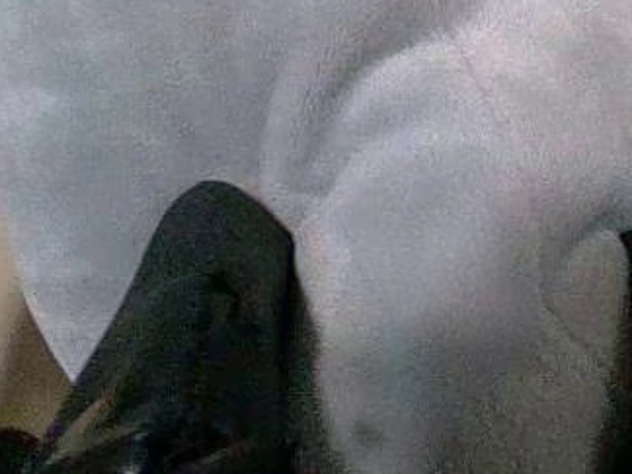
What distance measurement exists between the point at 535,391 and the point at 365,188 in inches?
1.01

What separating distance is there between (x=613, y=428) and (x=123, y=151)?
0.073m

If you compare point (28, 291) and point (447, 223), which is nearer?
point (447, 223)

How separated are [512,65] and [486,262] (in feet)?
0.074

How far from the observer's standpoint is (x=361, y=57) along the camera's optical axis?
8.5 cm

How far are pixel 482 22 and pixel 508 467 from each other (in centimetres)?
4.5

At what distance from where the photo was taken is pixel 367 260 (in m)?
0.077

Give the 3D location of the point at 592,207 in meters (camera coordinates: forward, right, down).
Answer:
(0.080, 0.029, -0.003)

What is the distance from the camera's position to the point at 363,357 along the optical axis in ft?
0.243

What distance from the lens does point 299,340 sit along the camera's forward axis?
3.16 inches

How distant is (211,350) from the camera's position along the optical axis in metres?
0.070

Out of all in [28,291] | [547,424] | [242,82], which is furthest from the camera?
[28,291]

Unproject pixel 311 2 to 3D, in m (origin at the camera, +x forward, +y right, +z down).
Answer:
(0.089, 0.000, -0.027)

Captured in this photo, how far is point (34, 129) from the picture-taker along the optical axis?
0.122 m

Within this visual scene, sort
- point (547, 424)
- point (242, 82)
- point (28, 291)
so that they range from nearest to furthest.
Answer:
point (547, 424)
point (242, 82)
point (28, 291)

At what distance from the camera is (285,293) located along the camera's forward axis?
8.2cm

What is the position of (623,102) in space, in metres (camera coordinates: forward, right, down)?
(0.086, 0.035, -0.015)

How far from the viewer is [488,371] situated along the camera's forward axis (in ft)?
0.235

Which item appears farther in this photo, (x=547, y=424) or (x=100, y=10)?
(x=100, y=10)

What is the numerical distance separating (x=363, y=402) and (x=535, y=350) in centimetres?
1.7

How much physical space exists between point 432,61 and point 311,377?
3.5 cm

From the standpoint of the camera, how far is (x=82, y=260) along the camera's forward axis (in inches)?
4.80
